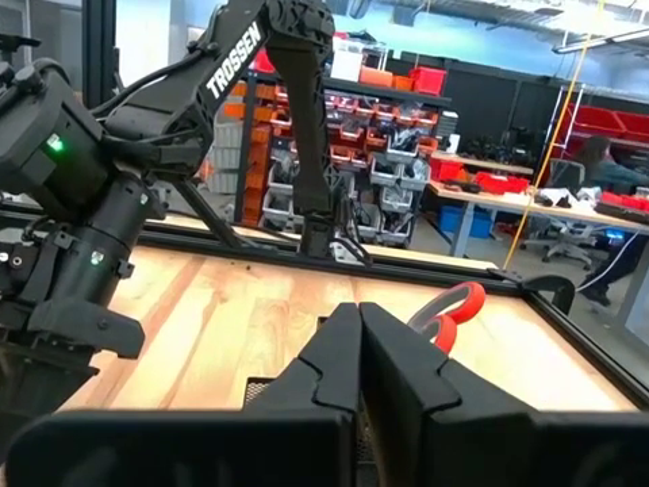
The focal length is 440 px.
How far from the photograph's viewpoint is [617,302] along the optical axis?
312.4 cm

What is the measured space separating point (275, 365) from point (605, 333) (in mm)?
2878

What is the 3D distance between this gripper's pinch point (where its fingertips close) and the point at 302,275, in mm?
585

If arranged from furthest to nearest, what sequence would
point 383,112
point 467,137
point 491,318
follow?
point 467,137 → point 383,112 → point 491,318

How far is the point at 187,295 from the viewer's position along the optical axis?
564mm

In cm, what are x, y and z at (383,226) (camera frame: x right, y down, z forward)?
(30.5, -8.9, 230.6)

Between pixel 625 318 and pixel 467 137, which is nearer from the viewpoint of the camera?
pixel 625 318

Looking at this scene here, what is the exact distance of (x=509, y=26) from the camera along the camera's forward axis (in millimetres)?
4470

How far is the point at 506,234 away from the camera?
3.652 metres

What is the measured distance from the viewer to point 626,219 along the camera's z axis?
2242 mm

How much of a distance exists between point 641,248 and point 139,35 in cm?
455.9

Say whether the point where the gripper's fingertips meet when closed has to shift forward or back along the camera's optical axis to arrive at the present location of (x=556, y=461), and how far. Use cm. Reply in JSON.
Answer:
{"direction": "back", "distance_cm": 7.3}

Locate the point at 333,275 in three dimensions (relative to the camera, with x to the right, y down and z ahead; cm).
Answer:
(1.4, 5.1, 71.2)

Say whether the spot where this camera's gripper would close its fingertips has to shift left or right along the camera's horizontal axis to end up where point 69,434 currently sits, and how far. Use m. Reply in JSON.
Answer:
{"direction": "left", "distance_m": 0.028}

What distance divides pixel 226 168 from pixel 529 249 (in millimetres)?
2668

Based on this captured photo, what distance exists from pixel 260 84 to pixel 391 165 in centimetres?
83.5

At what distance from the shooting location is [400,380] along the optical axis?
0.223 feet

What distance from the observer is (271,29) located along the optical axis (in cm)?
45.1

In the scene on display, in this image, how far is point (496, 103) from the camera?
4.184 metres

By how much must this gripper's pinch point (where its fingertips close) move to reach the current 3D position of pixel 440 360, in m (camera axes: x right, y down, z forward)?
(0.011, 0.000, -0.037)

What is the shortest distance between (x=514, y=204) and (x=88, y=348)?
88.23 inches

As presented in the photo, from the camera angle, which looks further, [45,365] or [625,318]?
[625,318]

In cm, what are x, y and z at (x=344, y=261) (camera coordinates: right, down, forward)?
(3.2, 3.0, 72.8)

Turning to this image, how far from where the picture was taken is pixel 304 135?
614 mm

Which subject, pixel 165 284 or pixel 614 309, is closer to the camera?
pixel 165 284

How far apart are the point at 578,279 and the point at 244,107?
2.746 meters

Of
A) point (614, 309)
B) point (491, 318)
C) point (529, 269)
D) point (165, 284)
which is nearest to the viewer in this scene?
point (165, 284)
